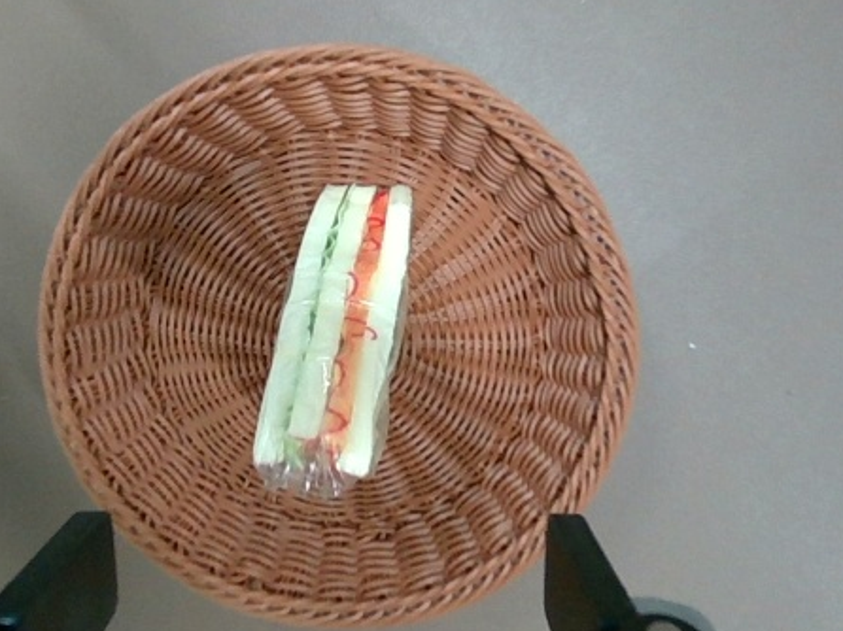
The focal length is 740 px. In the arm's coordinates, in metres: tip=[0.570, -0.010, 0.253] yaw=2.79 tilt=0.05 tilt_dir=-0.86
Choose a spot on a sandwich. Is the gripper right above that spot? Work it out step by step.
Sandwich: at (337, 341)
Going straight down, the gripper lands at: (374, 366)
Gap right in the image ≈ -0.016 m
Gap up in the image ≈ 0.010 m
Image right, in the arm's axes = (cos(yaw), sin(yaw)) = (cos(2.79), sin(2.79)) = (-0.939, 0.344)
Image up, in the arm's axes = (-sin(yaw), cos(yaw)) = (-0.344, -0.939)
Move = gap right * image right + gap up * image up = -0.016 * (-0.939, 0.344) + 0.010 * (-0.344, -0.939) = (0.012, -0.015) m
Goal = tip + move = (0.570, -0.010) + (0.012, -0.015) = (0.582, -0.025) m
Distance to move = sqrt(0.012^2 + (-0.015)^2) = 0.019 m
Lined up (within 0.02 m)? 0.019 < 0.02, so yes
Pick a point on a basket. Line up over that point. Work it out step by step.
Basket: at (528, 393)
Going straight down, the gripper lands at: (374, 366)
Gap right in the image ≈ 0.077 m
Gap up in the image ≈ -0.039 m
Image right, in the arm's axes = (cos(yaw), sin(yaw)) = (cos(2.79), sin(2.79)) = (-0.939, 0.344)
Image up, in the arm's axes = (-sin(yaw), cos(yaw)) = (-0.344, -0.939)
Move = gap right * image right + gap up * image up = 0.077 * (-0.939, 0.344) + (-0.039) * (-0.344, -0.939) = (-0.059, 0.063) m
Goal = tip + move = (0.570, -0.010) + (-0.059, 0.063) = (0.511, 0.053) m
Distance to move = sqrt((-0.059)^2 + 0.063^2) = 0.086 m
Lined up already (within 0.02 m)? 0.086 >= 0.02, so no
